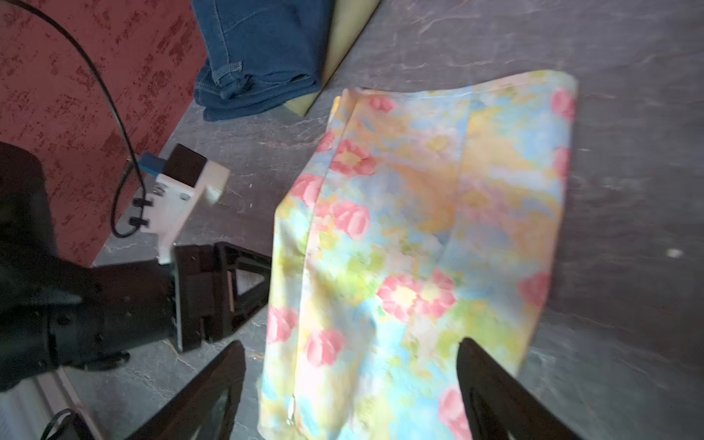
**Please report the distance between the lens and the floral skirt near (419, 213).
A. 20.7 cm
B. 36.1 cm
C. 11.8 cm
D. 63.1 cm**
A.

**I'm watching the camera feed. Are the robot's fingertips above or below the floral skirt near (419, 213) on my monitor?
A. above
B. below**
B.

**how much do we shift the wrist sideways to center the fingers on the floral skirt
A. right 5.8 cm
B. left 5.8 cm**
A.

